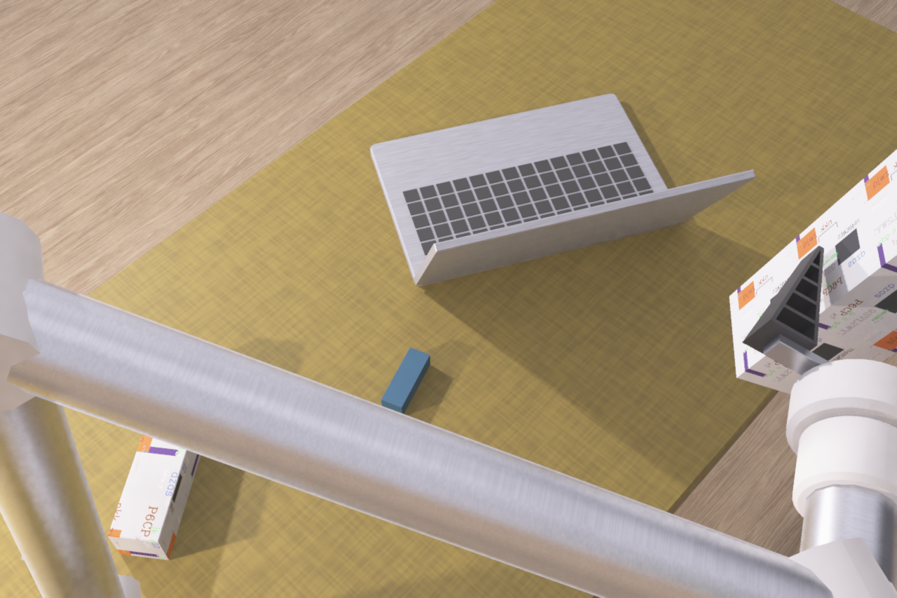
From the camera, how far is the block seen at (406, 381) in mm? Return JSON.
=> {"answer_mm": 992}
how far is it the block seen at (406, 381) to the point at (439, 263)
Report lengths in mm. Return JSON.
=> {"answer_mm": 120}
Tell me which of the point at (352, 42) and the laptop seen at (529, 186) sits nearer to the lens. Return JSON.
=> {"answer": "laptop seen at (529, 186)"}
Distance of the point at (57, 530) from the lens in mm? Return JSON.
=> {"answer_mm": 578}
The point at (446, 254) is how far from the camera in mm? Return JSON.
=> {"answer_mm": 917}
What's the z-distance of the point at (651, 215) from the camera in mm? Return JSON.
=> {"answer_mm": 1005}
